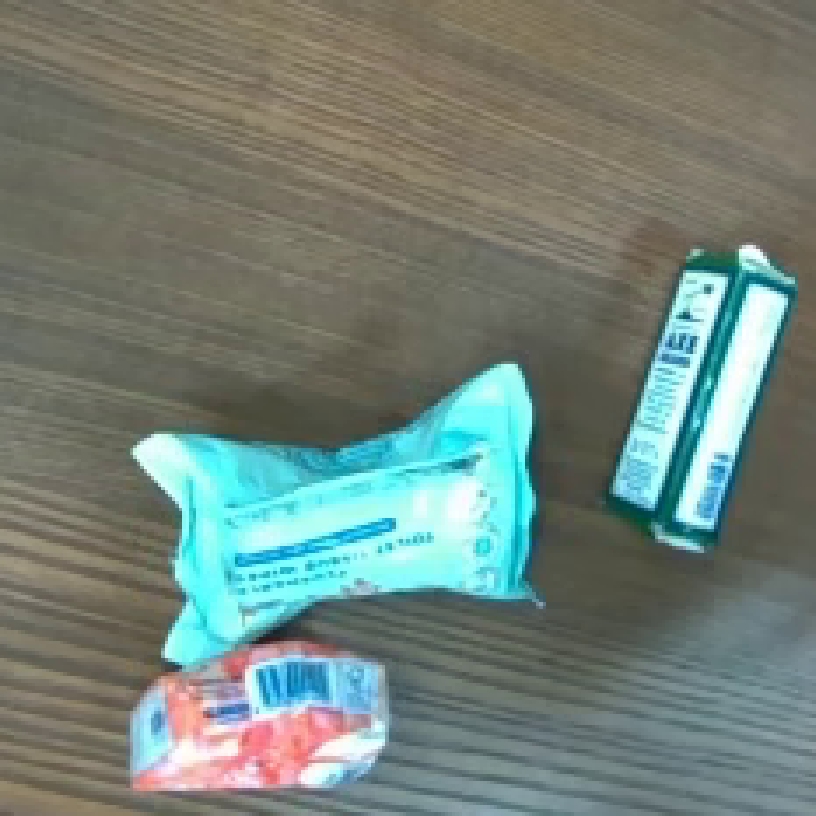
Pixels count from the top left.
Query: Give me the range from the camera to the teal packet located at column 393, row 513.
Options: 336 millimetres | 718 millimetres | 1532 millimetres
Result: 336 millimetres
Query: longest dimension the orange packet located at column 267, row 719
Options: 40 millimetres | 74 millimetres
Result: 74 millimetres
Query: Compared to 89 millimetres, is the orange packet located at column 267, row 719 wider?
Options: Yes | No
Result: No
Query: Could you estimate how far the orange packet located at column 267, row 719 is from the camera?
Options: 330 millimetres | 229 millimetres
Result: 330 millimetres
